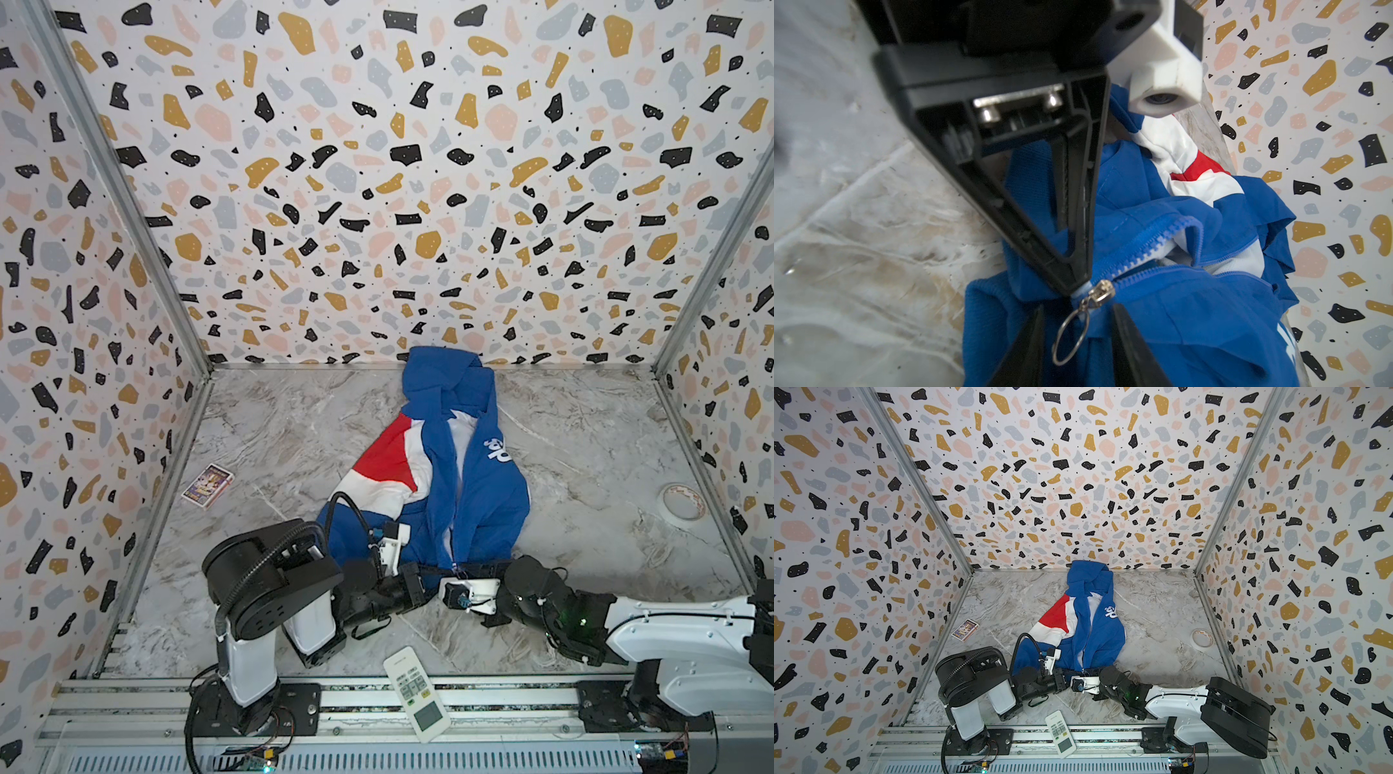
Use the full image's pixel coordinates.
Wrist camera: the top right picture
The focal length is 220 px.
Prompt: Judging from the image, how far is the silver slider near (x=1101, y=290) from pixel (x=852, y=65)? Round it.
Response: A straight line from the silver slider near (x=1101, y=290) to pixel (x=852, y=65) would be 18 cm long.

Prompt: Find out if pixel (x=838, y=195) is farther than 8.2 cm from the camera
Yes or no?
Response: yes

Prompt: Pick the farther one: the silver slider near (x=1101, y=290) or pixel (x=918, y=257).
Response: Between the silver slider near (x=1101, y=290) and pixel (x=918, y=257), the object deeper in the scene is pixel (x=918, y=257).

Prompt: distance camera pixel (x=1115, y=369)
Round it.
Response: Pixel (x=1115, y=369) lies at roughly 9 cm from the camera.

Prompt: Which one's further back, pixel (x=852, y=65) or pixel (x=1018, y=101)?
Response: In terms of distance to the camera, between pixel (x=852, y=65) and pixel (x=1018, y=101) the larger belongs to pixel (x=852, y=65).

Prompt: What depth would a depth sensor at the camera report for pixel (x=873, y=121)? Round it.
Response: Pixel (x=873, y=121) appears at a camera distance of 12 cm.

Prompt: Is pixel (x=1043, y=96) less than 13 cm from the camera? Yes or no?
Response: yes

